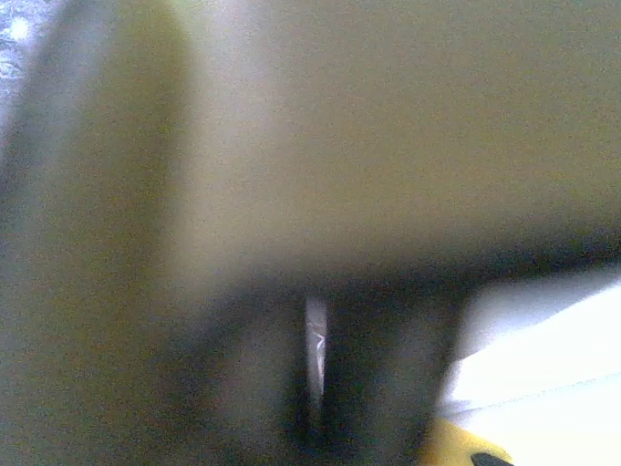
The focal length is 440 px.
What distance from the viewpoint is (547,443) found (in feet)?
1.004

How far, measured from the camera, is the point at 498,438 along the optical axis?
30.1 cm

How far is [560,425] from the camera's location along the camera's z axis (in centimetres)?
30.9

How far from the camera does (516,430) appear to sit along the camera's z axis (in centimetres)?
30.4

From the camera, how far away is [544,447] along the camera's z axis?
12.02 inches
